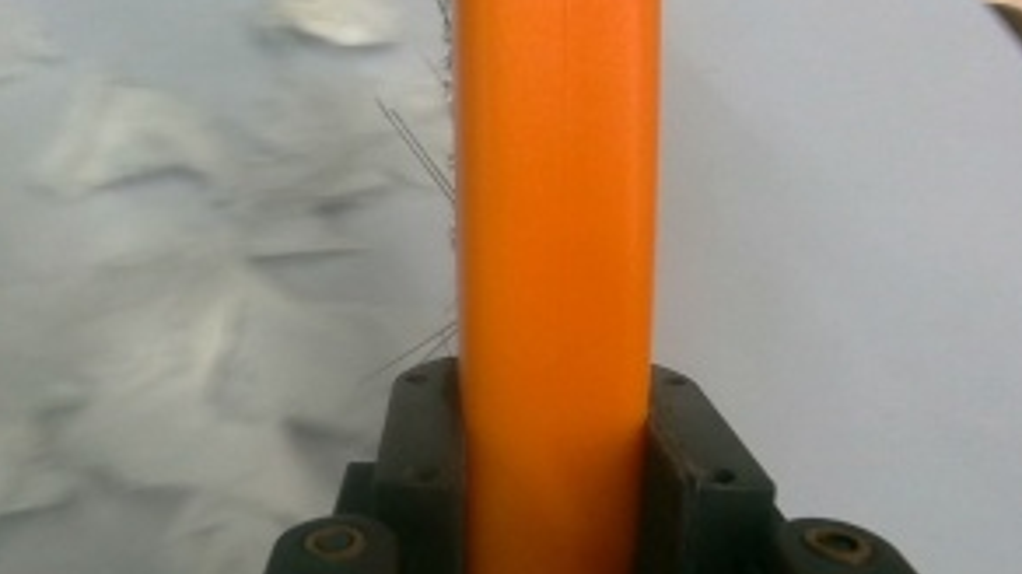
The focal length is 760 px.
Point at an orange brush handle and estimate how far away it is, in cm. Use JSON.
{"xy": [558, 19], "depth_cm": 7.5}
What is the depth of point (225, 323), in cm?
19.9
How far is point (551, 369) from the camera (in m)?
0.08
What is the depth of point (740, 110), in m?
0.23
